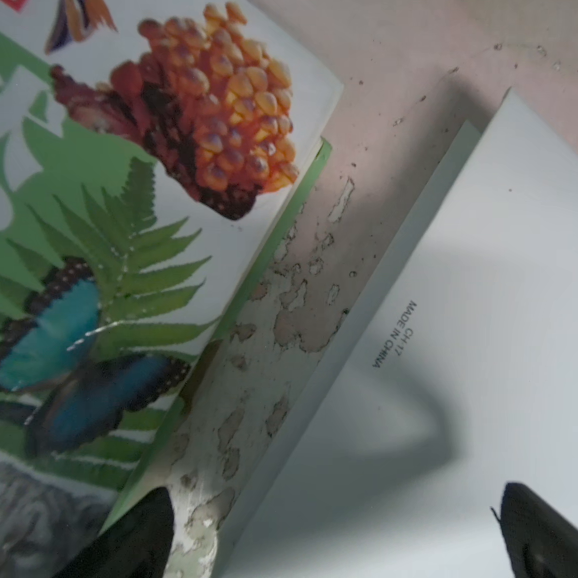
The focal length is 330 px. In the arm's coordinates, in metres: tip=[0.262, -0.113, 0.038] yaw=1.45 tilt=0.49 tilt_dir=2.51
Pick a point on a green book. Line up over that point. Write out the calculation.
Green book: pixel (24, 248)
Where the gripper would land: (331, 497)
Gap right in the image ≈ -0.074 m
Gap up in the image ≈ 0.064 m
Image right, in the arm's axes = (cos(yaw), sin(yaw)) = (cos(1.45), sin(1.45)) = (0.121, 0.993)
Image up, in the arm's axes = (-sin(yaw), cos(yaw)) = (-0.993, 0.121)
Move = gap right × image right + gap up × image up = -0.074 × (0.121, 0.993) + 0.064 × (-0.993, 0.121) = (-0.073, -0.066) m
Target = tip + move = (0.262, -0.113) + (-0.073, -0.066) = (0.189, -0.179) m
Distance to move = √((-0.073)² + (-0.066)²) = 0.098 m
Lined up already (within 0.02 m)? 0.098 ≥ 0.02, so no
